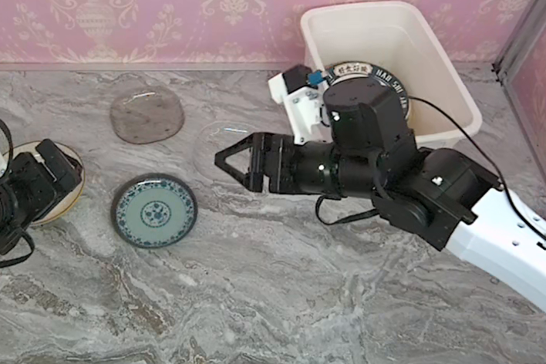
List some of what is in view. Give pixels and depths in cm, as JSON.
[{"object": "grey smoked glass plate", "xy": [144, 114], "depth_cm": 115.8}]
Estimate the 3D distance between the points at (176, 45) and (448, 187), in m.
0.801
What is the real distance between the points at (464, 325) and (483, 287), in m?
0.077
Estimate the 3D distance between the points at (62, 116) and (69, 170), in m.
0.530
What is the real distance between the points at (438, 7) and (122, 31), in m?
0.651
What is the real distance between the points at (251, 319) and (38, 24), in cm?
72.6
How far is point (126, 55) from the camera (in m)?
1.256
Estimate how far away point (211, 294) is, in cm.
91.7
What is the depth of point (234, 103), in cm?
118.6
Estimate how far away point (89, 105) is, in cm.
117.8
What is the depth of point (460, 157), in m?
0.530
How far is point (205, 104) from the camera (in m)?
1.180
